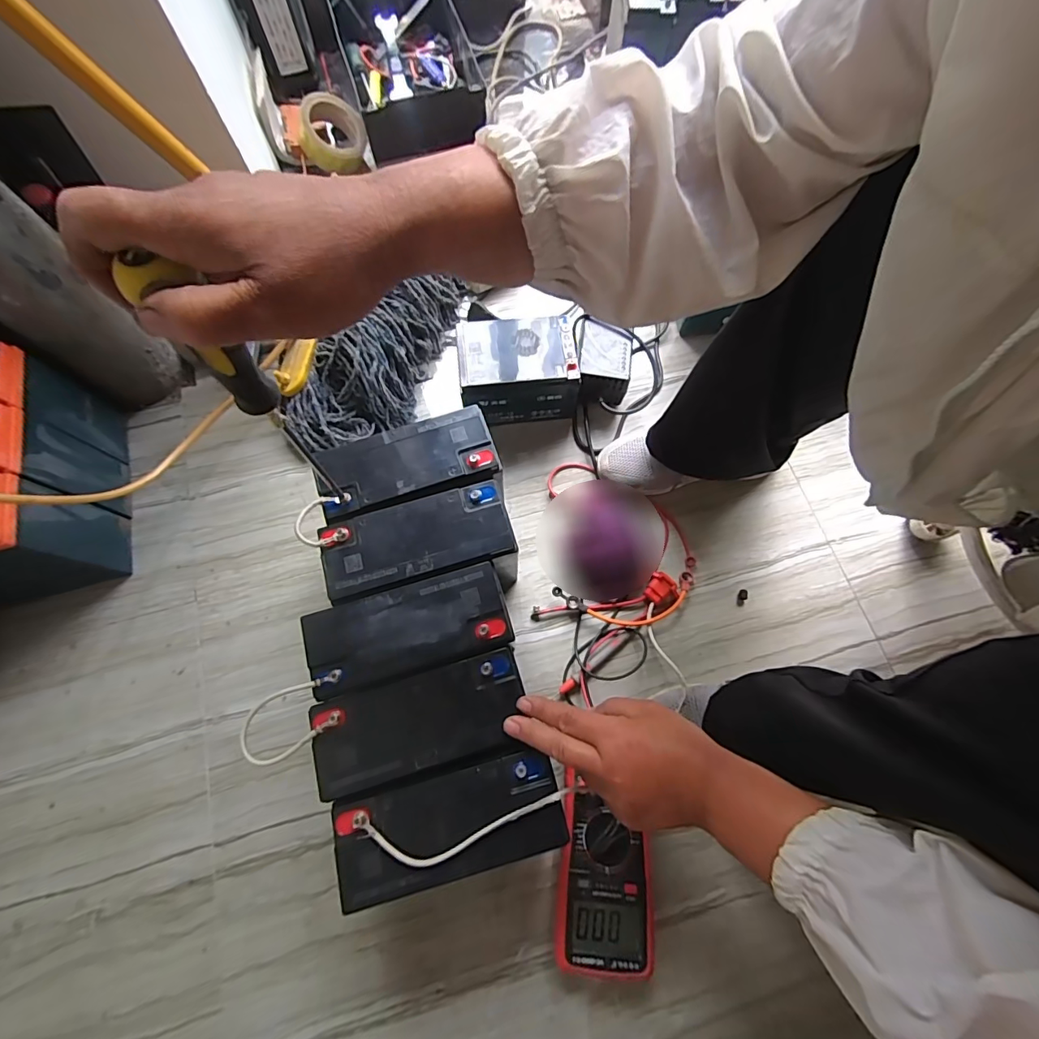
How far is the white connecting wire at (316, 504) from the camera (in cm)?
42.6
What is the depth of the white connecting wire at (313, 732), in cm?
37.7
